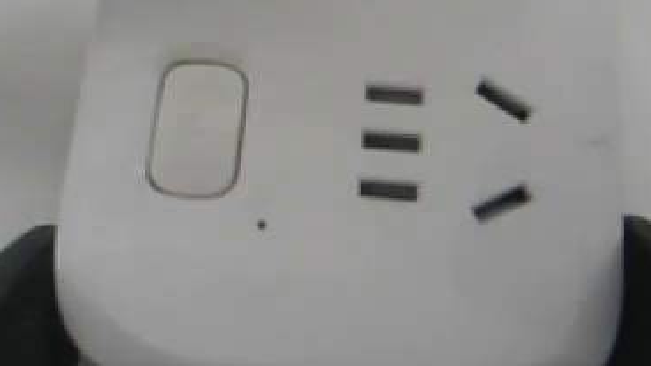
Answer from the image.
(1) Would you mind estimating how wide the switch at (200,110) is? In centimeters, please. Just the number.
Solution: 1.0
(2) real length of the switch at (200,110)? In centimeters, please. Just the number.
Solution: 1.6
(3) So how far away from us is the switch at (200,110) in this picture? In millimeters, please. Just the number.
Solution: 103
